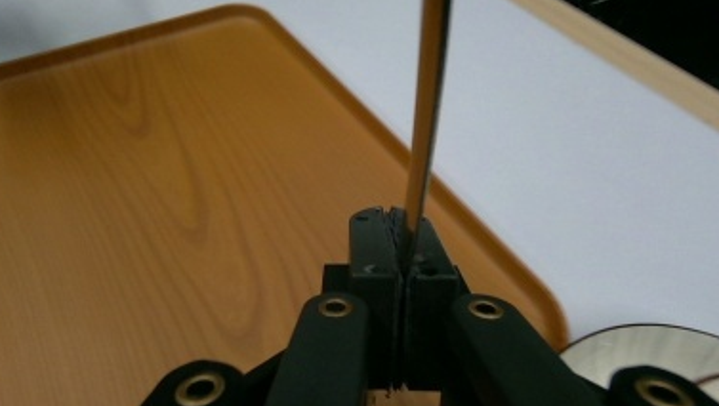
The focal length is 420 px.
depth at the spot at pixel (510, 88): 35 cm
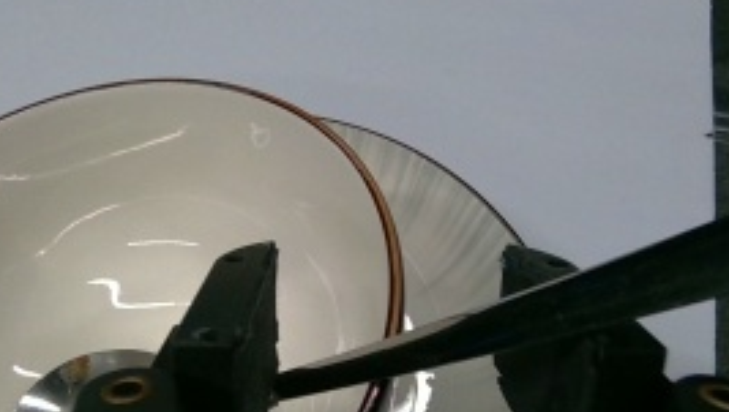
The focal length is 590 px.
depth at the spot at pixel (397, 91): 24 cm
